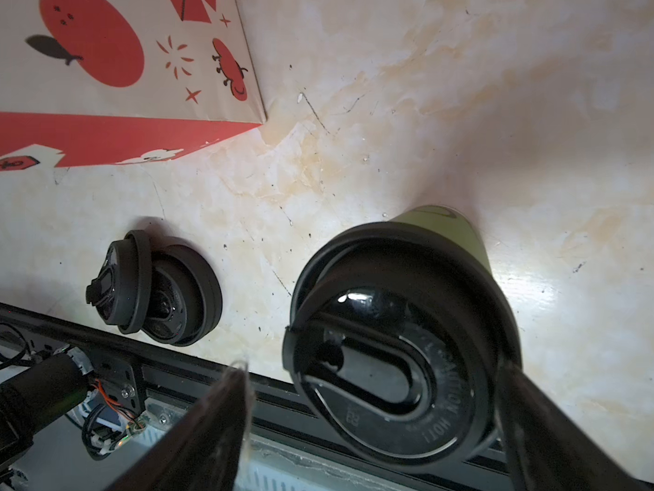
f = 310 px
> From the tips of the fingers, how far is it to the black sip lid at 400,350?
0.5 inches.
